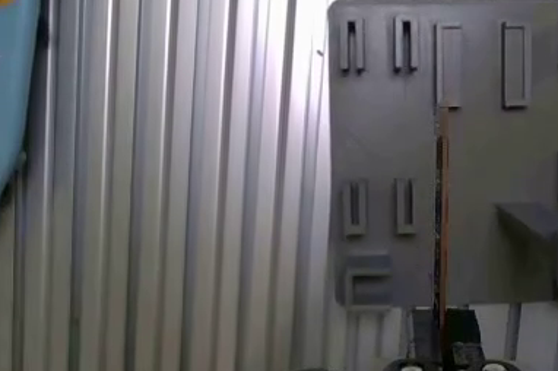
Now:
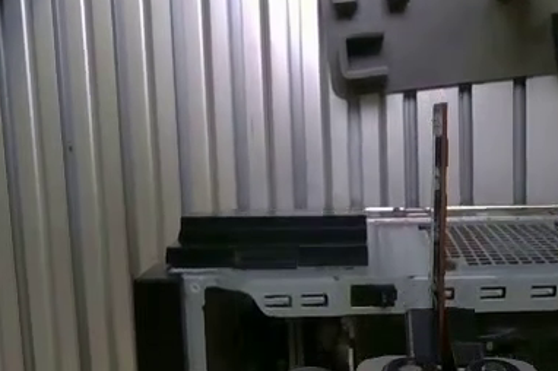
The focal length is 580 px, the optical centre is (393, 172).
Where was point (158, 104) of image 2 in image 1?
[166, 297]
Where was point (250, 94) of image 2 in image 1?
[255, 296]
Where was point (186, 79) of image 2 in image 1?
[195, 275]
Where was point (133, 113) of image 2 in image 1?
[141, 302]
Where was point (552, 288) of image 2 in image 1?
out of view
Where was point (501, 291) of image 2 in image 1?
out of view
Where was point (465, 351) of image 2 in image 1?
on the gripper
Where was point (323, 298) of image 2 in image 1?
out of view
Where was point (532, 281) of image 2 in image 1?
out of view
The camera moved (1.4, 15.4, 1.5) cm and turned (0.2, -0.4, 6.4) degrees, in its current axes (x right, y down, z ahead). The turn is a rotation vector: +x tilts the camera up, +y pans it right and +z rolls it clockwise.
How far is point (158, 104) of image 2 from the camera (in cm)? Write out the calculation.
Match in image 1: (166, 297)
Lens distortion: small
Corrected for the turn = (166, 297) rotated by (-0.2, 0.4, -6.4) degrees = (186, 323)
Parallax in y = 323 - 104 = 219 px
Pixels from centre = 323 - 172 = 151 px
Depth = (focal length · move down - pixels from centre · move ahead) / parallax = (580 · 15.4 - 151 · 1.5) / 219 = (8932 - 226.5) / 219 = 8705.5 / 219 = 39.8 cm
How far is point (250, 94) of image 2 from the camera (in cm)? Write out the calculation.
Match in image 1: (255, 296)
Lens distortion: small
Corrected for the turn = (255, 296) rotated by (-0.2, 0.4, -6.4) degrees = (274, 312)
Parallax in y = 312 - 94 = 218 px
Pixels from centre = 312 - 172 = 140 px
Depth = (focal length · move down - pixels from centre · move ahead) / parallax = (580 · 15.4 - 140 · 1.5) / 218 = (8932 - 210) / 218 = 8722 / 218 = 40.0 cm
